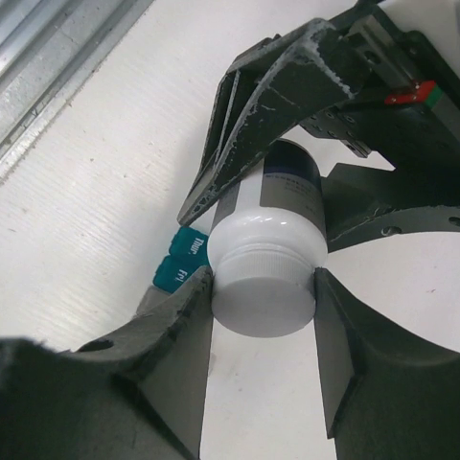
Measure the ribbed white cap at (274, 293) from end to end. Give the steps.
True size ≈ 3.5 cm
Opposite edges: (214, 293), (312, 293)
Apparent size = 312 - 214 = 98 px
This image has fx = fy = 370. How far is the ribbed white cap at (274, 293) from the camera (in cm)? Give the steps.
Depth = focal length · true size / apparent size = 370 · 3.5 / 98 = 13.2 cm
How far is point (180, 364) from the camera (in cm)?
8.9
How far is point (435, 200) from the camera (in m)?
0.143
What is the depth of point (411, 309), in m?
0.422
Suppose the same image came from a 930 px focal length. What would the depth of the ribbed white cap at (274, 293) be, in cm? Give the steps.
Depth = focal length · true size / apparent size = 930 · 3.5 / 98 = 33.2 cm
